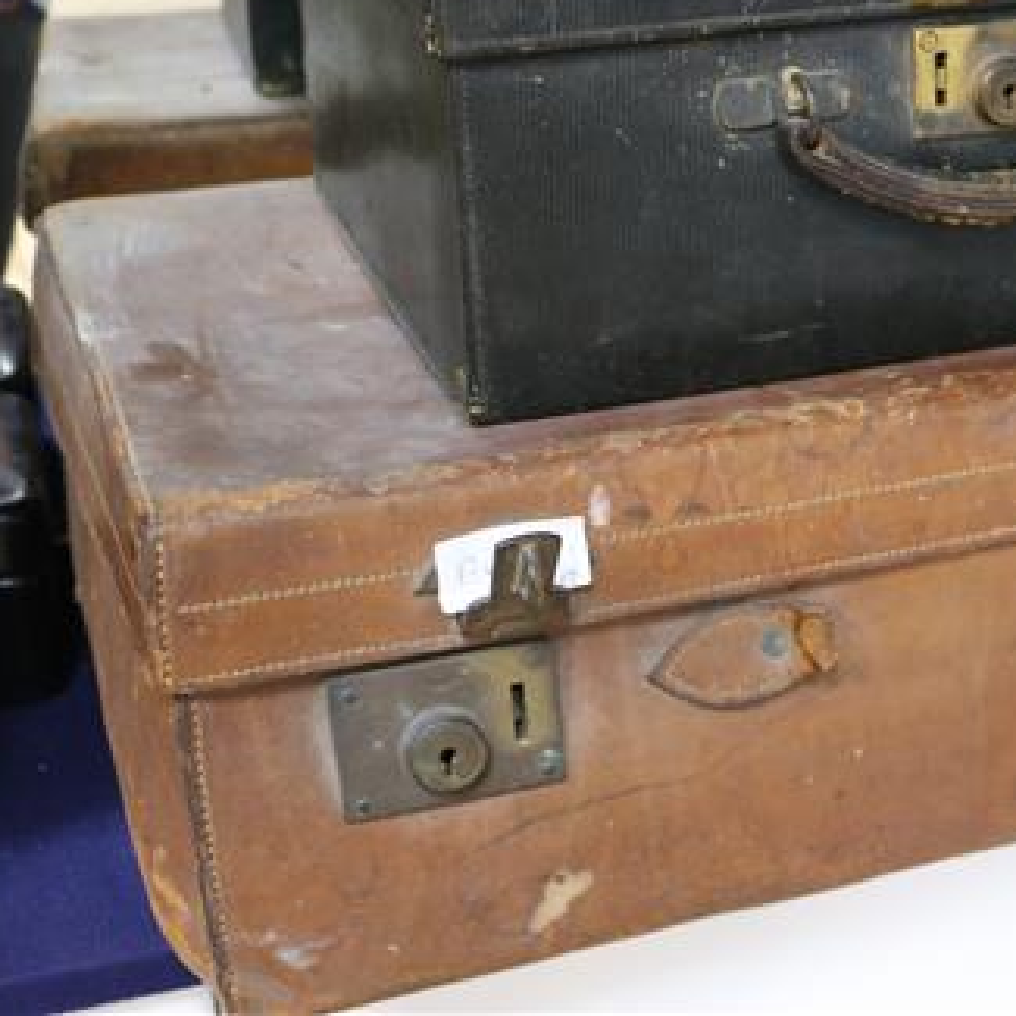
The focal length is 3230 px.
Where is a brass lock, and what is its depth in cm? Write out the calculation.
Location: (445, 729)
Edge pixels: (336, 758), (558, 701)
Apparent size = sqrt((558 - 336)^2 + (758 - 701)^2) = 229 px
Actual size: about 8.1 cm
Depth = focal length * actual size / apparent size = 3230 * 8.1 / 229 = 114.2 cm
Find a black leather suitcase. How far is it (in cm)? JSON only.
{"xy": [845, 67], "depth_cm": 117.4}
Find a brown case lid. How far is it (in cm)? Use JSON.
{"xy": [701, 495], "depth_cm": 115.9}
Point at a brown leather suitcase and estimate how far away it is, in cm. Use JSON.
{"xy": [776, 583], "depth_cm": 117.9}
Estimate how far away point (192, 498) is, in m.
1.09
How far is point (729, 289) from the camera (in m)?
1.19
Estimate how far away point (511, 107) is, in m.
1.13
